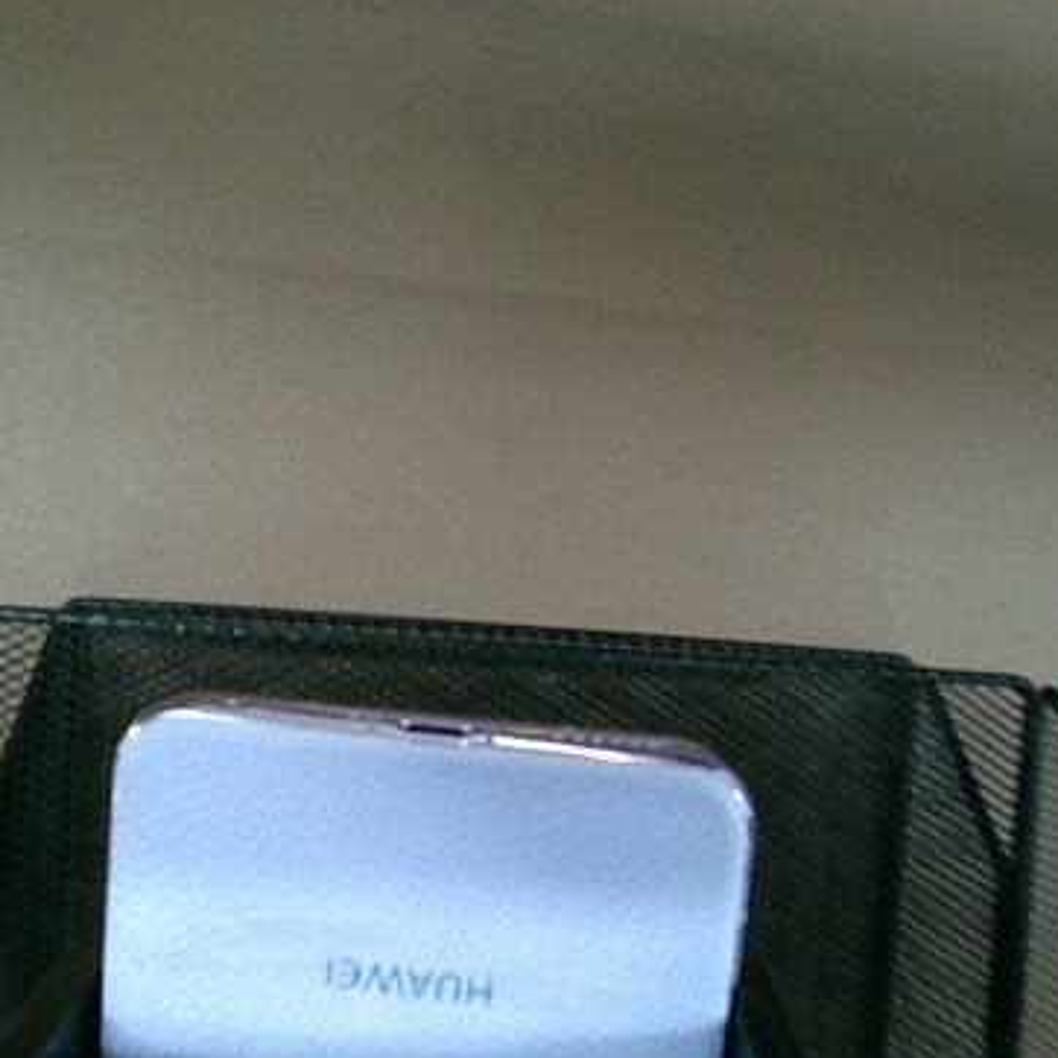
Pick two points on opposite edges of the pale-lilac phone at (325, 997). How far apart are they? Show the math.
Physical size ≈ 7.3 cm
Opposite edges: (103, 986), (727, 1017)
Size in pixels = √((727 - 103)² + (1017 - 986)²) = 625 px
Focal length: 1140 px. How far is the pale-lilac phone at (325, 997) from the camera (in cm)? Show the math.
Distance = focal length · physical size / size in pixels = 1140 · 7.3 / 625 = 13.3 cm
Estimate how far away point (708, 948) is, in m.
0.130
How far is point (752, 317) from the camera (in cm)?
32.8
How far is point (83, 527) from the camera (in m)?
0.303
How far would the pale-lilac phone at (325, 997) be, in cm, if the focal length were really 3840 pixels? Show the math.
Distance = focal length · physical size / size in pixels = 3840 · 7.3 / 625 = 44.9 cm
